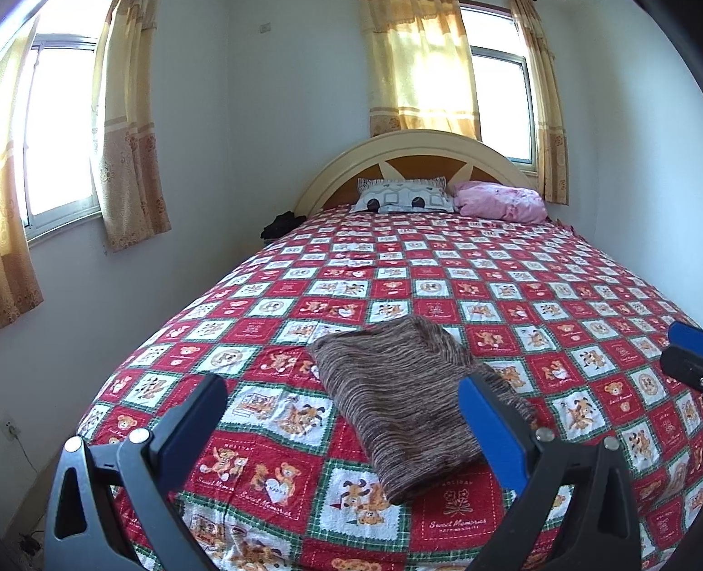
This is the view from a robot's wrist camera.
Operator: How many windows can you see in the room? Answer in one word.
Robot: Two
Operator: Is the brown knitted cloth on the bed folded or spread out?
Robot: The brown knitted cloth is folded.
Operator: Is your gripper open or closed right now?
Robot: My gripper is open.
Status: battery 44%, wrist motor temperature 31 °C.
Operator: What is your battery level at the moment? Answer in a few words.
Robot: 44%
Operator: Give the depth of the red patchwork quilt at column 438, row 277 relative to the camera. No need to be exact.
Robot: 662 millimeters
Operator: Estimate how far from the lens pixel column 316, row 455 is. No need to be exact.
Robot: 257 millimeters
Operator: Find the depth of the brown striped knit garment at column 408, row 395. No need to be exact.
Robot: 297 millimeters
